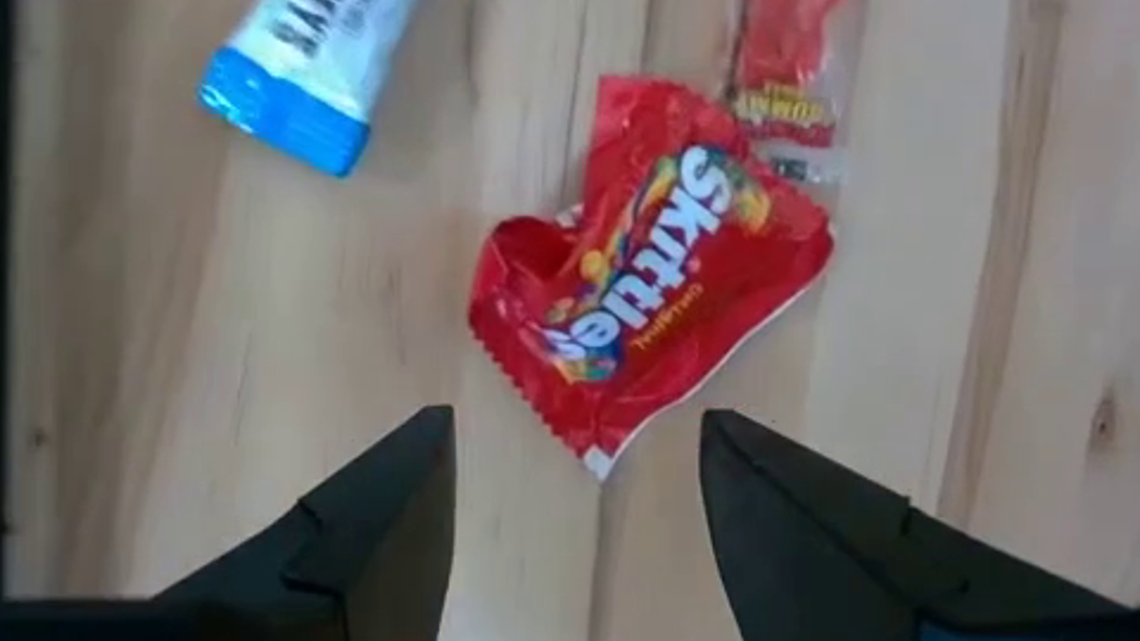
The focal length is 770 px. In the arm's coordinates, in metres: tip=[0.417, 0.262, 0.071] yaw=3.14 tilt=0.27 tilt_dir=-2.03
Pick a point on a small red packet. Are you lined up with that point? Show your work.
Small red packet: at (618, 300)
Spot straight below the gripper: (528, 364)
Gap right in the picture ≈ 0.018 m
Gap up in the picture ≈ 0.015 m
Picture right, in the arm's axes = (cos(yaw), sin(yaw)) = (cos(3.14), sin(3.14)) = (-1.000, 0.002)
Picture up, in the arm's axes = (-sin(yaw), cos(yaw)) = (-0.002, -1.000)
Move = gap right × picture right + gap up × picture up = 0.018 × (-1.000, 0.002) + 0.015 × (-0.002, -1.000) = (-0.018, -0.015) m
New position = tip + move = (0.417, 0.262) + (-0.018, -0.015) = (0.399, 0.247) m
Distance to move = √((-0.018)² + (-0.015)²) = 0.023 m
Lined up (within 0.02 m)? 0.023 ≥ 0.02, so no
